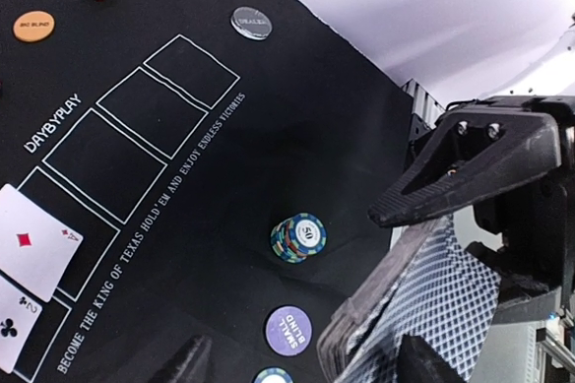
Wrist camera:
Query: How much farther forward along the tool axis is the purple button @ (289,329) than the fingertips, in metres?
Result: Roughly 0.140 metres
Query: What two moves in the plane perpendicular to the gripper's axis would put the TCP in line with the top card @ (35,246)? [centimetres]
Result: Left by 20.9 centimetres, down by 4.3 centimetres
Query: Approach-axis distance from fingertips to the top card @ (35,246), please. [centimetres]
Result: Roughly 9.5 centimetres
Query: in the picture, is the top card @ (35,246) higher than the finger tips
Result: Yes
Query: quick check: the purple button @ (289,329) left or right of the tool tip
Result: Left
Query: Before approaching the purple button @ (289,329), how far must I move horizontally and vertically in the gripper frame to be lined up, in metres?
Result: Left by 0.015 metres, down by 0.158 metres
